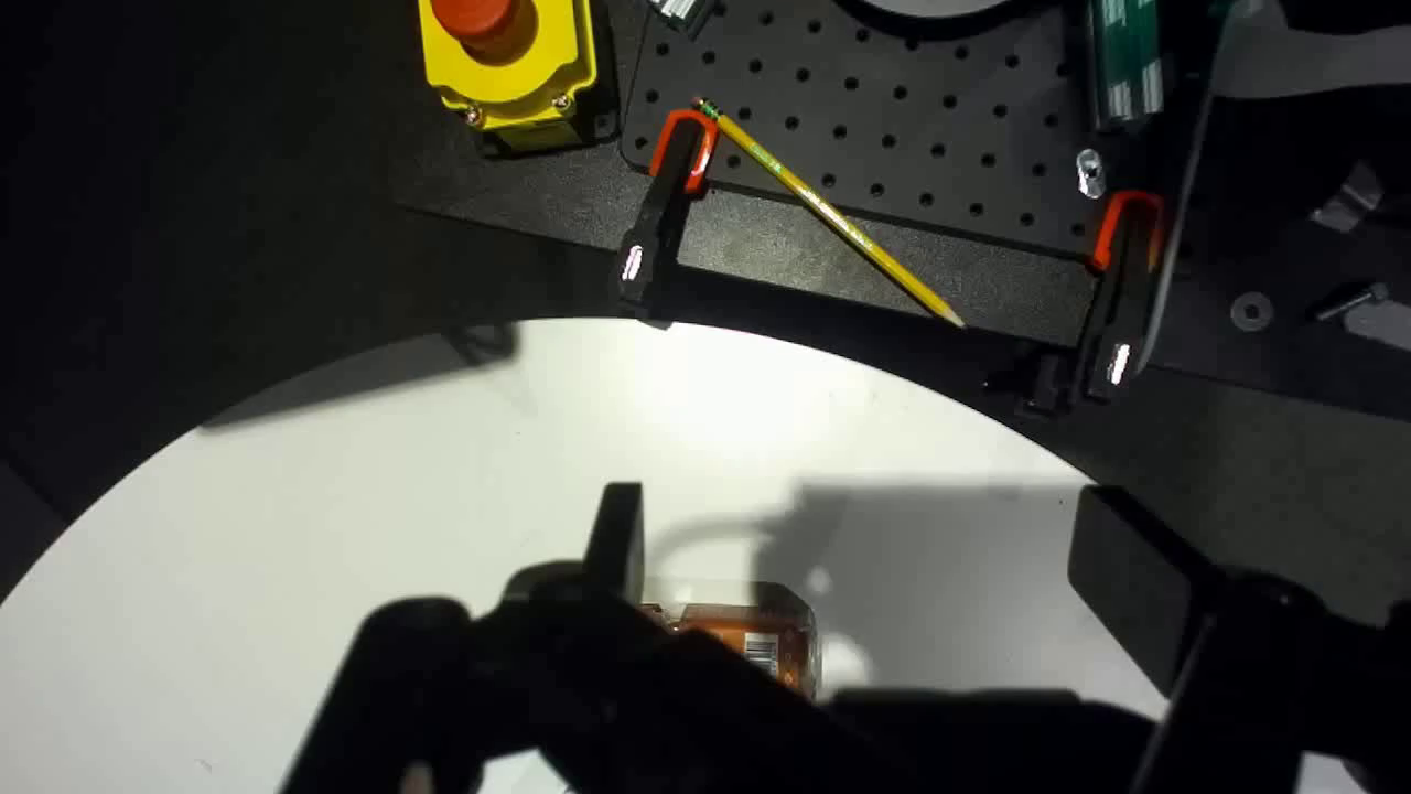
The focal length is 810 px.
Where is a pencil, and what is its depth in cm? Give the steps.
Pixel: (831, 213)
Edge pixels: (696, 100), (961, 327)
Span in the image = √((961 - 696)² + (327 - 100)²) = 349 px
Real span ≈ 17.6 cm
Distance = focal length · real span / span in the image = 810 · 17.6 / 349 = 40.8 cm
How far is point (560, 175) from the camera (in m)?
0.441
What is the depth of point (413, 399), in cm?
49.5
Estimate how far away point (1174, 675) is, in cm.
12.7
